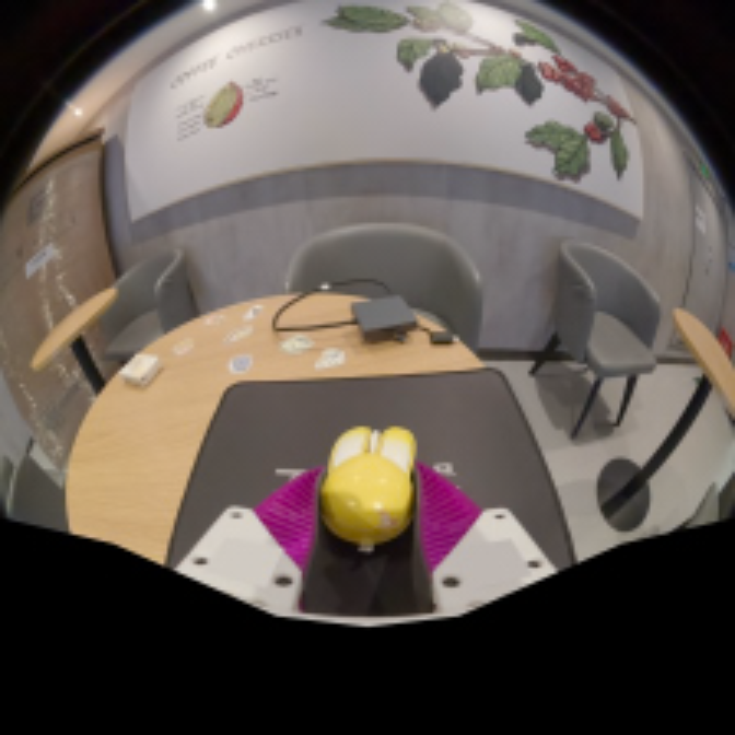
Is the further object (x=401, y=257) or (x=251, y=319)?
(x=401, y=257)

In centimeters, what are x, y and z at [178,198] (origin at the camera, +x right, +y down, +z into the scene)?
(-100.5, -89.1, 106.1)

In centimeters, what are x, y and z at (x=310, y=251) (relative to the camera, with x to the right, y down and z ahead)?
(-19.9, -39.7, 92.0)

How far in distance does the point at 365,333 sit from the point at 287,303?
18.3cm

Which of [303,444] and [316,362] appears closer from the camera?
[303,444]

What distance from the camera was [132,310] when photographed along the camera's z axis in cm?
132.3

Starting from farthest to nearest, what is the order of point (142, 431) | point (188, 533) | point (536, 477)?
1. point (142, 431)
2. point (536, 477)
3. point (188, 533)

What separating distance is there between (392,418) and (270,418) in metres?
0.113

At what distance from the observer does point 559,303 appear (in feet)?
3.411

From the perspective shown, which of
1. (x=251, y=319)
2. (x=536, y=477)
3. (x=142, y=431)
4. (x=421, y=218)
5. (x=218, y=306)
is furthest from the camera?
(x=218, y=306)

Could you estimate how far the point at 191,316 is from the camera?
138.8 centimetres

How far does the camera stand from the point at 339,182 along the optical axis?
1057 millimetres

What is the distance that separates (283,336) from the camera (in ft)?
1.235

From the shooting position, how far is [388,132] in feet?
2.840

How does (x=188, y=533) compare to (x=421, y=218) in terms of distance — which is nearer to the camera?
(x=188, y=533)

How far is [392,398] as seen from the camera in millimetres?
271

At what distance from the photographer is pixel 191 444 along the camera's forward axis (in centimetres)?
23.4

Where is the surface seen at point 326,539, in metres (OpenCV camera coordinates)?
(-0.028, 0.116, 0.166)

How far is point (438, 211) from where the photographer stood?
1.100 metres

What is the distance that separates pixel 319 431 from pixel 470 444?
130mm

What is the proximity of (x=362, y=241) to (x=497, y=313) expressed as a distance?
2.644 ft

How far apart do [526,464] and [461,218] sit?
1.198m

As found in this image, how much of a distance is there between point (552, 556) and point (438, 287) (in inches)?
38.62
